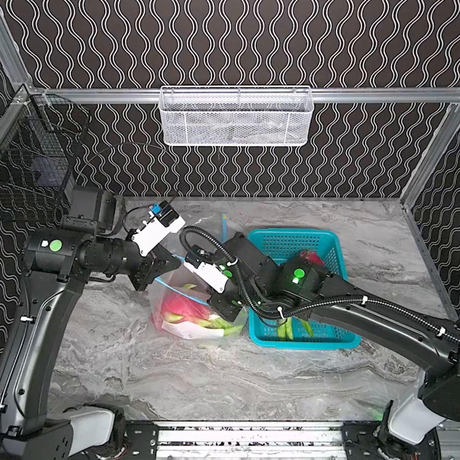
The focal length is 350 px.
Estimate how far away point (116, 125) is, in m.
1.058
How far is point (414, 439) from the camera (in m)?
0.619
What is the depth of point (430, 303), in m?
0.979
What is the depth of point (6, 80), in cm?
88.4
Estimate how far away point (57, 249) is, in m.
0.438
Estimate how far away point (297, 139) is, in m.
0.927
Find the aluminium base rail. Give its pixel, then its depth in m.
(208, 444), 0.771 m
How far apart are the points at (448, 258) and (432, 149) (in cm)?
34.0
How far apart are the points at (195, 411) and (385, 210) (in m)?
0.891
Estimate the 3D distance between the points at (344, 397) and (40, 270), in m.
0.730
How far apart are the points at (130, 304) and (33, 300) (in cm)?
56.7
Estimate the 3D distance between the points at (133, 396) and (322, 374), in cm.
46.2
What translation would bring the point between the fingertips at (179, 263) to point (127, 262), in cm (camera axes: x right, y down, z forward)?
-6.9, -1.2, -10.6
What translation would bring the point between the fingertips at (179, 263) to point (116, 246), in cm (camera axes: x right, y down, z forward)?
-8.5, -3.7, -11.6
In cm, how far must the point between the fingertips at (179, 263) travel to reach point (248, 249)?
18.9
